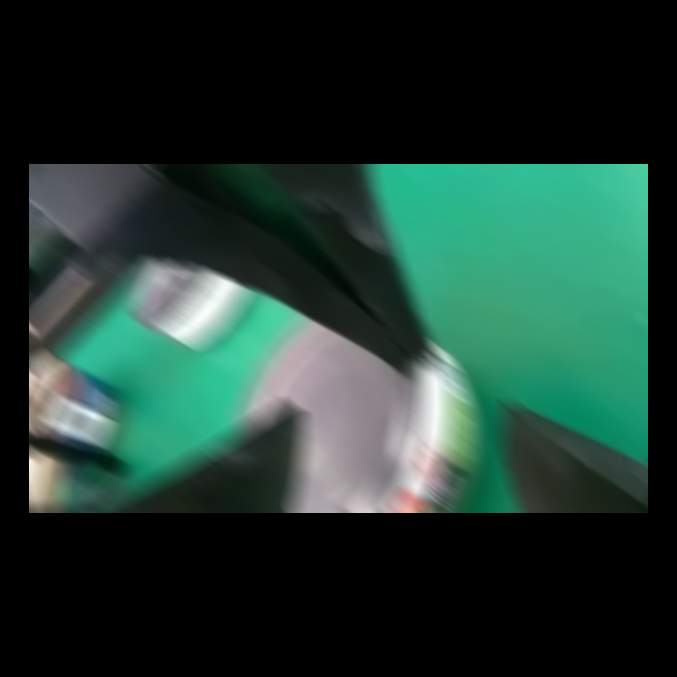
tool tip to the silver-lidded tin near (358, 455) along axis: 8 millimeters
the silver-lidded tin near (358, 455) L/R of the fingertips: left
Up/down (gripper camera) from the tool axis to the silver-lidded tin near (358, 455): down
